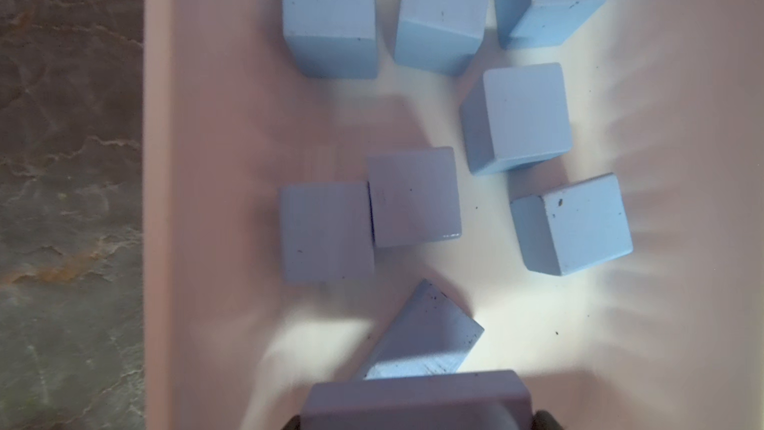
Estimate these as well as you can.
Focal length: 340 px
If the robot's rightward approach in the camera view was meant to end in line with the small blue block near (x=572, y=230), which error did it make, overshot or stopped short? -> Stopped short
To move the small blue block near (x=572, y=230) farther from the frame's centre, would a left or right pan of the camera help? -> Left
